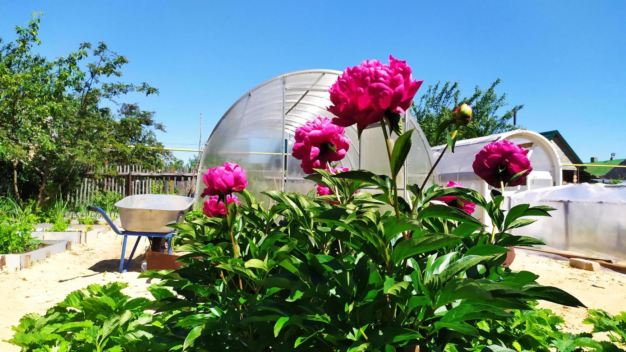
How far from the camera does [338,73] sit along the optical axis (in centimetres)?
698

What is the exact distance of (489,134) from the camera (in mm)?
17312

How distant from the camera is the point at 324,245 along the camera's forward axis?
980 millimetres

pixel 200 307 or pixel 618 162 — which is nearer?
pixel 200 307

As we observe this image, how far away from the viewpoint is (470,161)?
9.30 meters

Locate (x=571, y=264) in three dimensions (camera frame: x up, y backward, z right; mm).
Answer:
(-1484, -6383, 4342)

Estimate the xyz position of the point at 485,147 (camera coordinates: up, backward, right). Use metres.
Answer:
(0.08, -1.06, 0.48)

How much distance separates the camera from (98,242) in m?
6.73

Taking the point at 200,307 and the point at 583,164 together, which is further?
the point at 583,164

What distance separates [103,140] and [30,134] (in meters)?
1.69

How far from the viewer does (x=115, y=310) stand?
1.52 m

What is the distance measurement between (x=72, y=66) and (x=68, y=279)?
19.4 feet

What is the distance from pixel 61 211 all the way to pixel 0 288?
4778 millimetres

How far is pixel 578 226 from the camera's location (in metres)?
7.21

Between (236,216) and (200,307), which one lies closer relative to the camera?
(200,307)

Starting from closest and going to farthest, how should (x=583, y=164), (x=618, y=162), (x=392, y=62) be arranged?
(x=392, y=62) → (x=583, y=164) → (x=618, y=162)

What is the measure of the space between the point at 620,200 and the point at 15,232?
9.37 m

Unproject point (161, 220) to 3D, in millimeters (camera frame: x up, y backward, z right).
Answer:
(-574, -4910, -1955)

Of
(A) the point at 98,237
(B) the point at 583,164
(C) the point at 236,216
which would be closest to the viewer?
(C) the point at 236,216

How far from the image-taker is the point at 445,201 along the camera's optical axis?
3.54ft

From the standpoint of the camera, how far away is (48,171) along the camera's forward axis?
8.69 metres

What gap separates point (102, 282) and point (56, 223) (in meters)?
3.74

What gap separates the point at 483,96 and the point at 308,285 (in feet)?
60.3
